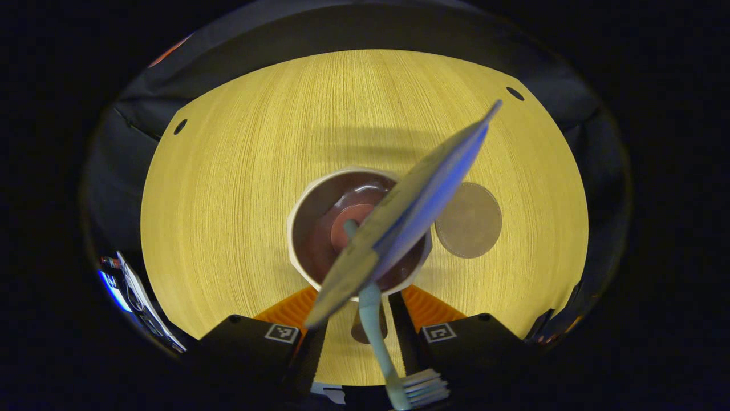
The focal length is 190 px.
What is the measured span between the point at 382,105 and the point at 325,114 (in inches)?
3.66

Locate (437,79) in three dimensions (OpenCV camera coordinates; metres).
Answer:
(0.159, -0.312, 0.267)

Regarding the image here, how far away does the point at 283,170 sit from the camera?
229mm

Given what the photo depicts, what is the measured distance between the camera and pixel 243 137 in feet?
0.781

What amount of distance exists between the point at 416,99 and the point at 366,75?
111mm

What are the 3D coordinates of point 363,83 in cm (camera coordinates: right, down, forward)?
(0.1, -25.6, 25.7)

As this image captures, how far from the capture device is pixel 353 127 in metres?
0.239

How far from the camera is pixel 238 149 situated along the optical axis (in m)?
0.234

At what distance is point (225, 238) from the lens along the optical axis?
21.1 cm

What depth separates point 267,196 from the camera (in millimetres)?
223

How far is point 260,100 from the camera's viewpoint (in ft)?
0.817

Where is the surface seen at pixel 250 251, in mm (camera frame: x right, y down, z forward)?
(-153, 66, 210)

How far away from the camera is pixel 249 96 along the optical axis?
0.830 feet

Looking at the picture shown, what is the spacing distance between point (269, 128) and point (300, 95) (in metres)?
0.090

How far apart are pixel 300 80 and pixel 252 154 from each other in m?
0.197

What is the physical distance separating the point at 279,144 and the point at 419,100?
24.7 cm

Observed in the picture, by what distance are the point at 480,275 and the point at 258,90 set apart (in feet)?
1.799

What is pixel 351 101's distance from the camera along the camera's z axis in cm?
25.0
